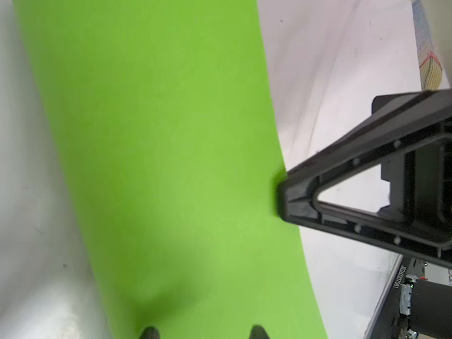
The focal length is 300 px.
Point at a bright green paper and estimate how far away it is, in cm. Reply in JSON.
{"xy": [135, 1], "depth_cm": 9.4}
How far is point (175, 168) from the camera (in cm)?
10.4
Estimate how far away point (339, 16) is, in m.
0.29
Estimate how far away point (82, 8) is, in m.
0.09
